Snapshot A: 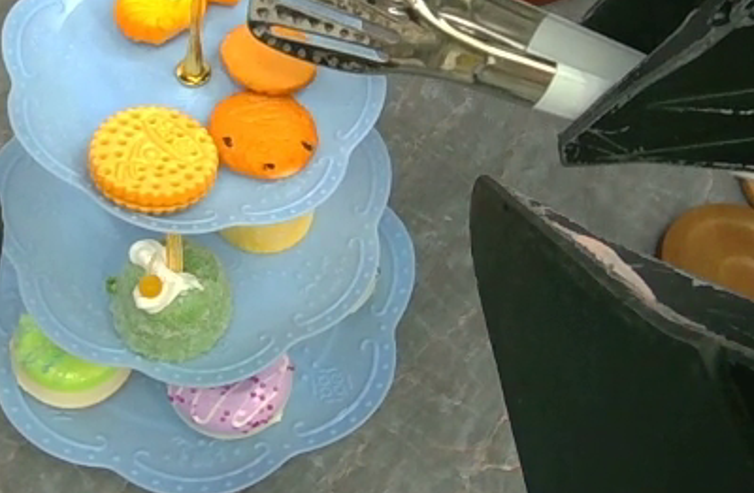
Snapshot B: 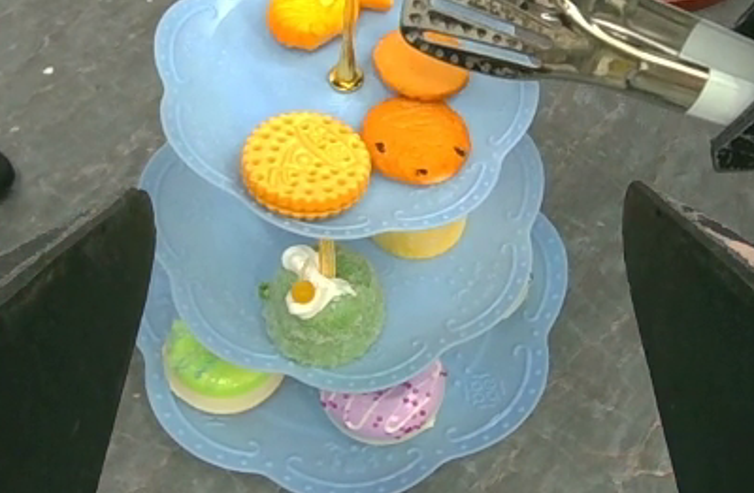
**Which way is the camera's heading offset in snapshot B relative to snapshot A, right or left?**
left

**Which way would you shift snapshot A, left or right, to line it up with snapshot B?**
right

